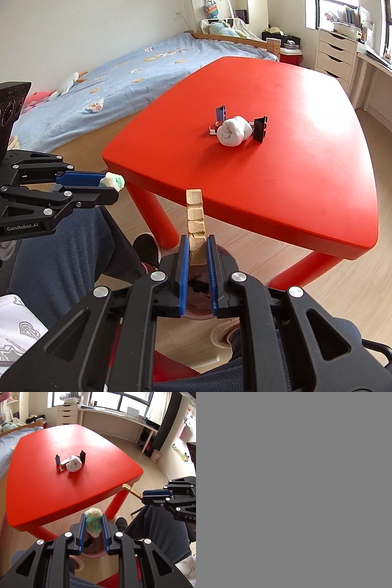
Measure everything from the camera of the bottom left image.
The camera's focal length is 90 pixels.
The torn wrapper at pixel (62, 464) lies at roughly 10.6 inches from the camera.
The red table at pixel (47, 488) is at a depth of 8.9 inches.
The depth of the strip at pixel (131, 490) is 6.1 inches.
